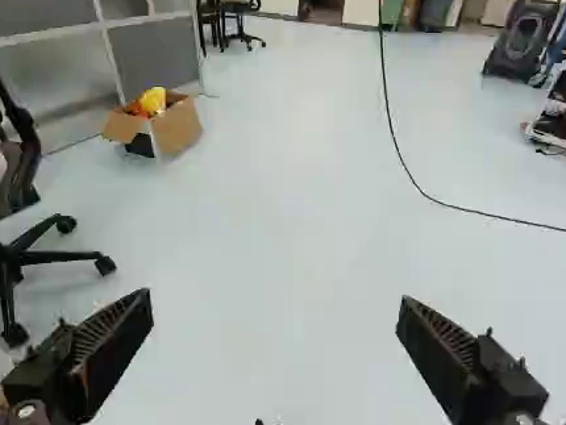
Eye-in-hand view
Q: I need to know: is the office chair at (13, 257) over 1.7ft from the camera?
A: yes
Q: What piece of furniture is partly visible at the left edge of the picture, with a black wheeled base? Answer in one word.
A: Chair
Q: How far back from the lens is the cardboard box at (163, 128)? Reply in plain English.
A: The distance between the camera and the cardboard box at (163, 128) comes out to 6.4ft.
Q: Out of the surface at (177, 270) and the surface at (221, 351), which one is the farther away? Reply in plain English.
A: Of the surface at (177, 270) and the surface at (221, 351), the one sitting further away is the surface at (177, 270).
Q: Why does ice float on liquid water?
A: Ice floats because it is less dense than liquid water.
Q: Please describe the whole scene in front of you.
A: I see an indoor room with a wide, pale, shiny floor that is mostly clear. There are dark wheeled chairs, grey partition panels and an open cardboard box on the left, while a black cable runs across the floor on the right. Parts of my gripper show in the lower corners.
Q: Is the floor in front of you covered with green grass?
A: No, the floor is a smooth, pale indoor surface.
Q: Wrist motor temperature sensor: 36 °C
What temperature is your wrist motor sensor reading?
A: My wrist motor sensor is reading 36 °C.
